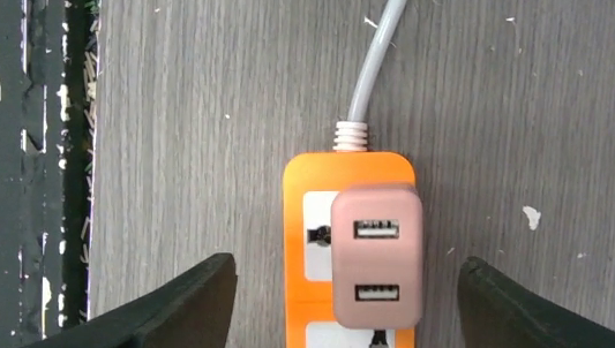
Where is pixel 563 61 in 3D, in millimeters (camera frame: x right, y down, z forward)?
(106, -47, 201)

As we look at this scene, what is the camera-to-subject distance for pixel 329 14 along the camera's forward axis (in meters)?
0.21

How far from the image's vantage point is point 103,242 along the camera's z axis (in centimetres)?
22.6

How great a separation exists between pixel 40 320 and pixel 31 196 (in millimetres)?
56

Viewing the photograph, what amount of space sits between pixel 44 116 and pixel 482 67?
0.19 meters

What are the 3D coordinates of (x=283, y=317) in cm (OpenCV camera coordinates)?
(-1.0, 6.3, 21.7)

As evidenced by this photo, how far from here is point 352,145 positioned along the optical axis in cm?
19.9

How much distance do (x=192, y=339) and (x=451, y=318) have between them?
133 millimetres

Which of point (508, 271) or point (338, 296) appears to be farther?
point (508, 271)

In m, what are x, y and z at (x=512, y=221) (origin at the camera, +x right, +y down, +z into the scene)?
(0.088, 0.020, 0.205)

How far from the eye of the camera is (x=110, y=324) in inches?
3.67

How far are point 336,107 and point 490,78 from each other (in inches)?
2.58

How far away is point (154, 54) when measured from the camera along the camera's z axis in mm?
221

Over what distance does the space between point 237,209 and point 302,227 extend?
46 mm

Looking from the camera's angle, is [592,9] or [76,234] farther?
[76,234]

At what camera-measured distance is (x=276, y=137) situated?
0.707 ft

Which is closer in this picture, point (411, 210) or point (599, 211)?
point (411, 210)

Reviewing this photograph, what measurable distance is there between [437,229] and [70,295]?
166 mm

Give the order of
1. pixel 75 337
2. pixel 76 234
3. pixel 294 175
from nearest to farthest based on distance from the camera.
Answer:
pixel 75 337 → pixel 294 175 → pixel 76 234

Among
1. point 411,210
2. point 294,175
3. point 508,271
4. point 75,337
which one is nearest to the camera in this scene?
point 75,337

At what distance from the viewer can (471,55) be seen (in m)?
0.20

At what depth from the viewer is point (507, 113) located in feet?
0.67

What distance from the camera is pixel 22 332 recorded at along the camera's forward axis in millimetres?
231
